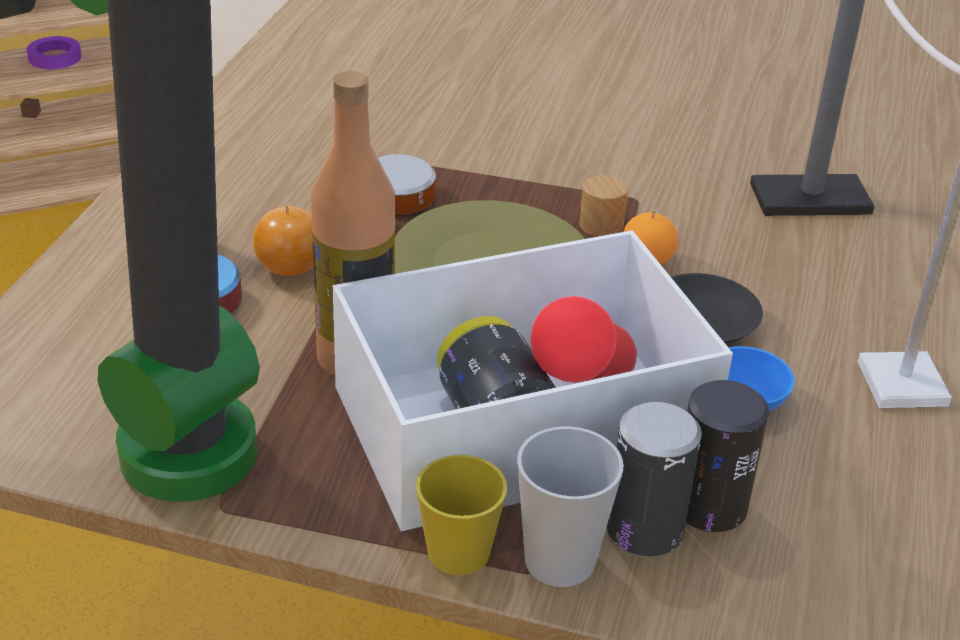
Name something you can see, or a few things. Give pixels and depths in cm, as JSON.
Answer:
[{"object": "can", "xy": [725, 453], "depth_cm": 115.1}, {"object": "cylinder", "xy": [603, 205], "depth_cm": 154.0}]

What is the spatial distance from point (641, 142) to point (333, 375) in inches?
22.92

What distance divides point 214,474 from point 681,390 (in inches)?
16.05

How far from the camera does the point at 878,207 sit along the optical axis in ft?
5.386

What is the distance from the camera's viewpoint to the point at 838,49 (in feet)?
4.990

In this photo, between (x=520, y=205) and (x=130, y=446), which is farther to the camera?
(x=520, y=205)

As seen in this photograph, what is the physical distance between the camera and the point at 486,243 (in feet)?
5.053

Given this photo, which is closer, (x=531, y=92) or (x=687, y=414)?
(x=687, y=414)

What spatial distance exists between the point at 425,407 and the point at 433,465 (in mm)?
173

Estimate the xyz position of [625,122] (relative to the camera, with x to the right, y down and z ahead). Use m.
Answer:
(0.184, -0.250, 1.780)

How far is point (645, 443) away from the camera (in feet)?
3.662

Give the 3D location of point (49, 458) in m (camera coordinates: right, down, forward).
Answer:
(-0.383, 0.123, 1.252)

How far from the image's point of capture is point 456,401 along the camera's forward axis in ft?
4.128

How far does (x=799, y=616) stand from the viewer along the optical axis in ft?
3.738

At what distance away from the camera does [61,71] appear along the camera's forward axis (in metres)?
3.091

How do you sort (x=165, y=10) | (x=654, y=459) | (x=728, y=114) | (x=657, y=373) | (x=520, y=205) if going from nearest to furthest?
(x=165, y=10), (x=654, y=459), (x=657, y=373), (x=520, y=205), (x=728, y=114)

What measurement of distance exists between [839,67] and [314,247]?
63.0 centimetres

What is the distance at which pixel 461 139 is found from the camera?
5.674 feet
